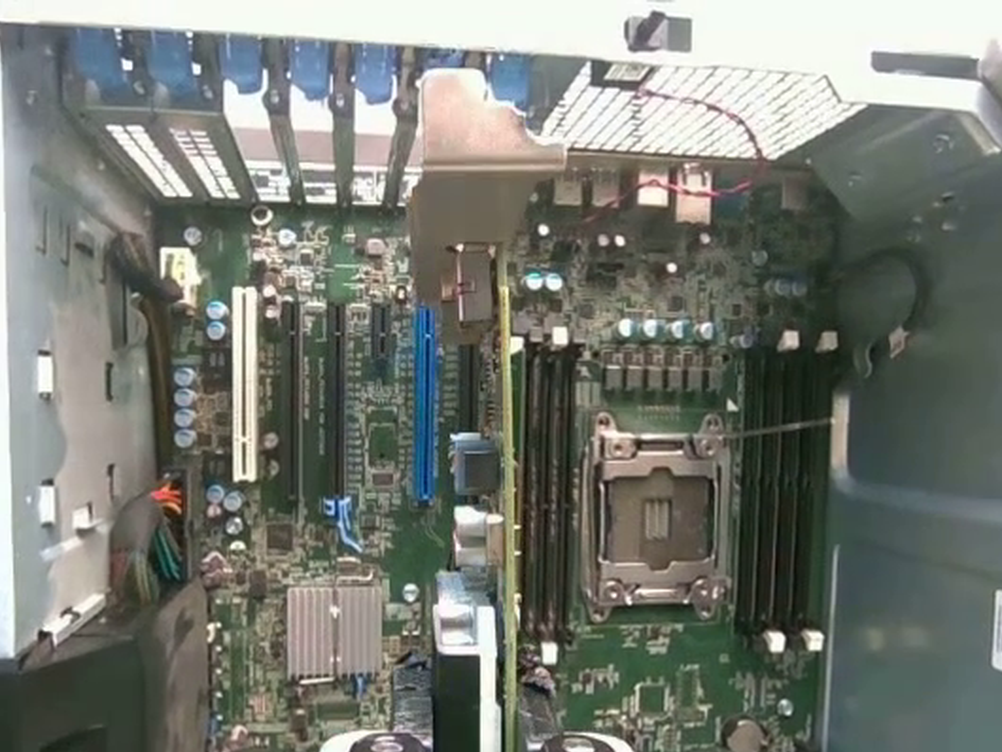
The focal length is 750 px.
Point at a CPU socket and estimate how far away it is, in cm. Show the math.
Location: (655, 490)
Endpoints: (652, 602), (655, 434)
Span in pixels = √((655 - 652)² + (602 - 434)²) = 168 px
Physical span ≈ 8.2 cm
Distance = focal length × physical span / span in pixels = 750 × 8.2 / 168 = 36.6 cm
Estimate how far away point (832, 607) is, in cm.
37.4
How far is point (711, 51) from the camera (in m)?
0.205
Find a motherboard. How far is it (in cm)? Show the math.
Location: (672, 344)
Endpoints: (189, 471), (823, 477)
Span in pixels = √((823 - 189)² + (477 - 471)²) = 634 px
Physical span ≈ 31.0 cm
Distance = focal length × physical span / span in pixels = 750 × 31.0 / 634 = 36.7 cm
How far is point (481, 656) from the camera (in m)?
0.121
